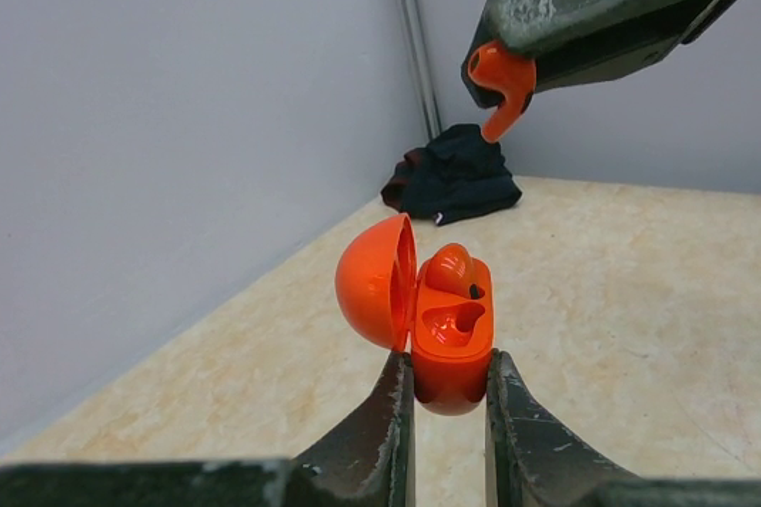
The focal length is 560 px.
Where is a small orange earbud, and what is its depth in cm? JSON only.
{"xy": [502, 78], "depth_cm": 13.3}
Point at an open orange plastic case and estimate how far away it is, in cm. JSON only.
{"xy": [417, 301], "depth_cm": 14.0}
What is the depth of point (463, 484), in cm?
42.9
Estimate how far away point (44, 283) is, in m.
0.568
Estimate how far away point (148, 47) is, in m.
0.601
